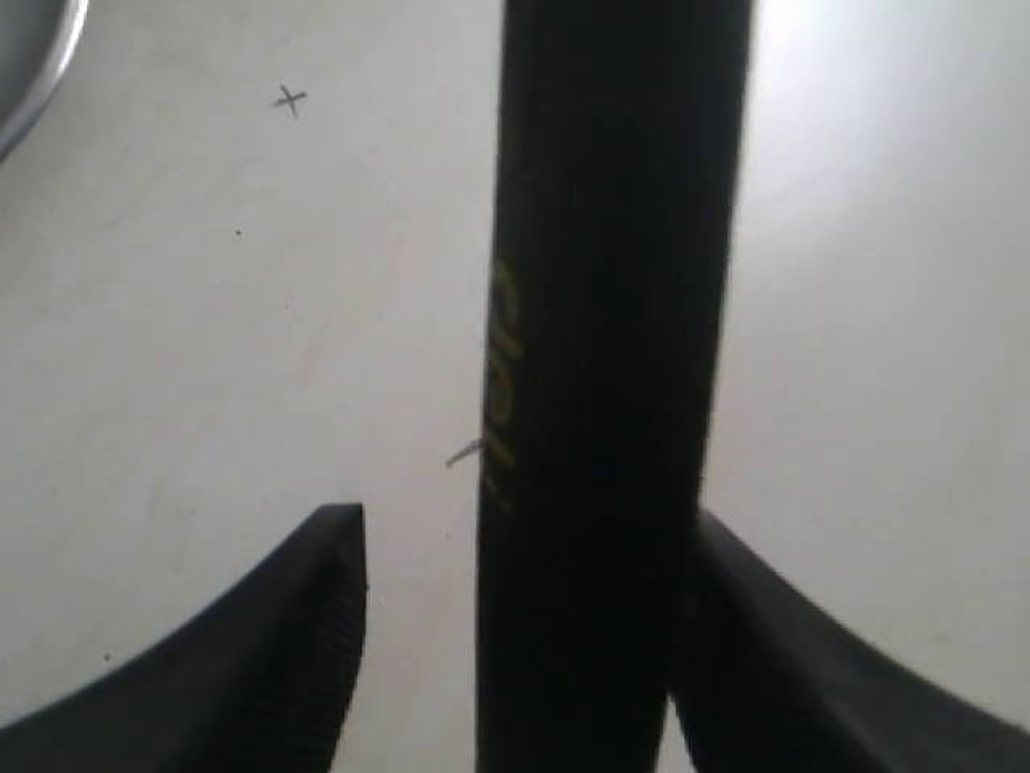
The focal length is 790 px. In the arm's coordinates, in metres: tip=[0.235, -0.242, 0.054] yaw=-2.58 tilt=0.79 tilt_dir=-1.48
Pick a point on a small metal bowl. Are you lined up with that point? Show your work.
Small metal bowl: at (41, 31)
Where the gripper would land, going straight down: (384, 580)
Gap right in the picture: about -0.089 m
Gap up in the picture: about 0.118 m
Picture right, in the arm's axes = (cos(yaw), sin(yaw)) = (cos(-2.58), sin(-2.58)) = (-0.846, -0.533)
Picture up, in the arm's axes = (-sin(yaw), cos(yaw)) = (0.533, -0.846)
Move = gap right * picture right + gap up * picture up = -0.089 * (-0.846, -0.533) + 0.118 * (0.533, -0.846) = (0.138, -0.052) m
Target = tip + move = (0.235, -0.242) + (0.138, -0.052) = (0.373, -0.294) m
Distance to move = sqrt(0.138^2 + (-0.052)^2) = 0.147 m
Lined up (within 0.02 m)? 0.147 >= 0.02, so no
